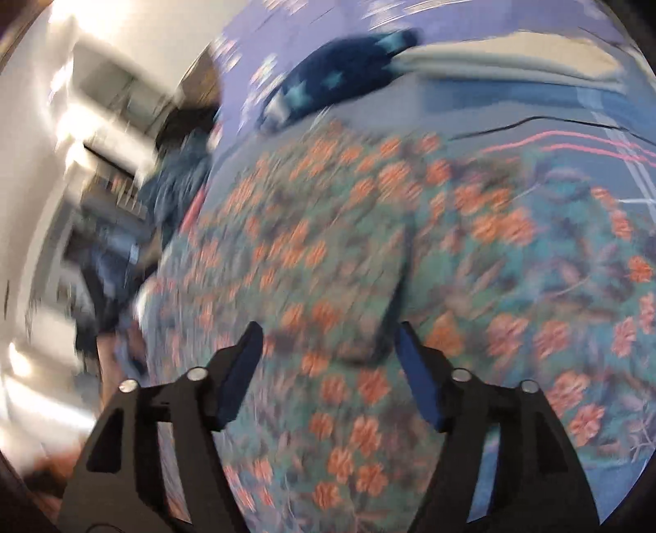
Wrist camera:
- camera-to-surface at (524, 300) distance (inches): 4
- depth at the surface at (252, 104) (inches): 30
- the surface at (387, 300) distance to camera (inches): 6
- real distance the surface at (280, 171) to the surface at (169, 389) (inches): 11
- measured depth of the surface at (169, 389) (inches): 3
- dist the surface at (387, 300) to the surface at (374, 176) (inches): 4
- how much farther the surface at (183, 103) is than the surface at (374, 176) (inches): 37
